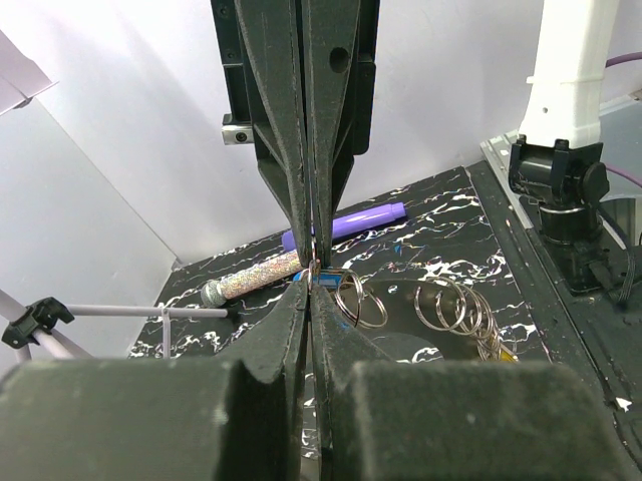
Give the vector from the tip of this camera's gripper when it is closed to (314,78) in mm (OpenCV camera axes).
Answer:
(2, -82, 1)

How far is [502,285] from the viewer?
1.627ft

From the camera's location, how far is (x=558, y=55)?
0.38 m

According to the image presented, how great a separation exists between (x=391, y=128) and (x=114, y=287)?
24.98 inches

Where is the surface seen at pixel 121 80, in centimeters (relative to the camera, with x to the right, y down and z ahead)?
(-34.6, -29.4, 70.1)

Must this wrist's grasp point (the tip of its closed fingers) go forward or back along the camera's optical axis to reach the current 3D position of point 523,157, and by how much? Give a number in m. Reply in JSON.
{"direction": "forward", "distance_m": 0.292}

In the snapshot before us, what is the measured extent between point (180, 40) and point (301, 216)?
62.2 cm

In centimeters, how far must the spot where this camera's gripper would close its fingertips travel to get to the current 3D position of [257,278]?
57.1

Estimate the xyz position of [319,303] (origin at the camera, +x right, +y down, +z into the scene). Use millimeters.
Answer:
(2, 19, 124)

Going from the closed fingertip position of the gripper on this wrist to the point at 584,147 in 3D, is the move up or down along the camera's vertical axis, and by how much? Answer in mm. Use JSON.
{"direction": "up", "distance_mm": 117}

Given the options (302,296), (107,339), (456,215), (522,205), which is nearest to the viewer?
(302,296)

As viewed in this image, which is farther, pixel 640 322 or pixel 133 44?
pixel 133 44

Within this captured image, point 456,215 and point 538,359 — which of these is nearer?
point 538,359

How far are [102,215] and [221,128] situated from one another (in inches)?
12.78

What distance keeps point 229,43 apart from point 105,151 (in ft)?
2.48

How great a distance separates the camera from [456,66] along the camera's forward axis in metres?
0.64

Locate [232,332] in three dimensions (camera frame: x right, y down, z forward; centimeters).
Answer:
(-14.0, 15.3, 67.7)

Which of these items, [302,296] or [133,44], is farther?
[133,44]

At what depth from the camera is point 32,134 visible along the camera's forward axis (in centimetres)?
72.1

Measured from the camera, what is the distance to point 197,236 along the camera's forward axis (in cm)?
93.8

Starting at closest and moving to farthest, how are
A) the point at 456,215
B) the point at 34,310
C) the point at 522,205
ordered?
1. the point at 34,310
2. the point at 522,205
3. the point at 456,215

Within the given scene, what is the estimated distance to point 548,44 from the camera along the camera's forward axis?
381 millimetres

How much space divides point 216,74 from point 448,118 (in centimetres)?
41.4

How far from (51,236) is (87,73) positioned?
30.2 cm

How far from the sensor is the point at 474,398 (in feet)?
0.10

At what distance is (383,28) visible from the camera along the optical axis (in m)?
0.61

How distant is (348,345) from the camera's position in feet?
0.28
